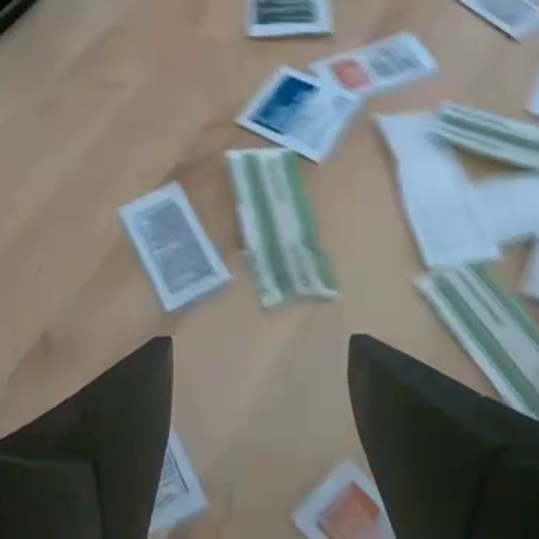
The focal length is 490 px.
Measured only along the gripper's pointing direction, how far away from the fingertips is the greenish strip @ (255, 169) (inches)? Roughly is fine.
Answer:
About 6 inches, forward only.
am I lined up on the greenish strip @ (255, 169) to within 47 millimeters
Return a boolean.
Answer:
True
